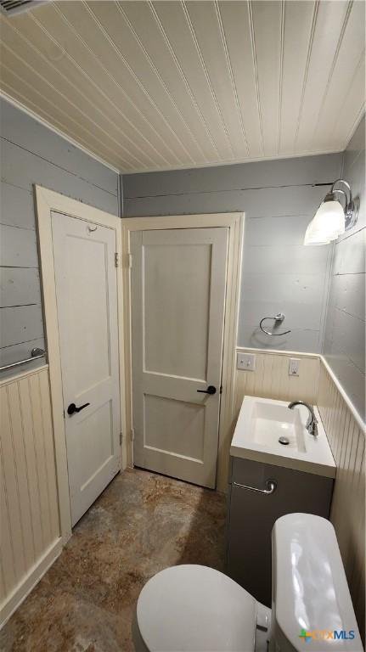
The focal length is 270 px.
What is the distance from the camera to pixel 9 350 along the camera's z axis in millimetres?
1219

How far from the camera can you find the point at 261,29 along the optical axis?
31.2 inches

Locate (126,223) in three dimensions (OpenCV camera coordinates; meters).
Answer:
(-0.41, -0.74, 1.96)

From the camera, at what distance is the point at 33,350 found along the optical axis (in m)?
1.34

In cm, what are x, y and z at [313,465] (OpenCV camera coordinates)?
(59, 63, 122)

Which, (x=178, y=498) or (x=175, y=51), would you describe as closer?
(x=175, y=51)

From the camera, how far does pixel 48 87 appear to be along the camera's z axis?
1.06 meters

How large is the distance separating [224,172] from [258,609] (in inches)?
85.0

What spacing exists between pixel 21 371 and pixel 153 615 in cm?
107

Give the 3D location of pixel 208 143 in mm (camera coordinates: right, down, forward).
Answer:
(140, -1005, 1491)

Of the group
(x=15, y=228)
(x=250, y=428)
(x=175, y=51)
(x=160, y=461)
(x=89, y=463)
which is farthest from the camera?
(x=160, y=461)

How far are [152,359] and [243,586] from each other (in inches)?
55.3

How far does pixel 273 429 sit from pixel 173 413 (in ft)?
2.54

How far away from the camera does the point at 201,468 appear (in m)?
2.10

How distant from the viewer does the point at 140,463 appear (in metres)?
2.31

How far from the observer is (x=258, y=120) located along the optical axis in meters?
1.27

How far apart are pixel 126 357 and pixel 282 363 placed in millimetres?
1158

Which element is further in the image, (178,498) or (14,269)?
(178,498)

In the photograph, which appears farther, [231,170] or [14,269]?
[231,170]

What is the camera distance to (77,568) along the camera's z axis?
5.00 ft

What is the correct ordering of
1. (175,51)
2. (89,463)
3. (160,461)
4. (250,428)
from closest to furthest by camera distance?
(175,51) → (250,428) → (89,463) → (160,461)

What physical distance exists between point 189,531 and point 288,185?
2258 millimetres

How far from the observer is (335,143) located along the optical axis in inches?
57.2
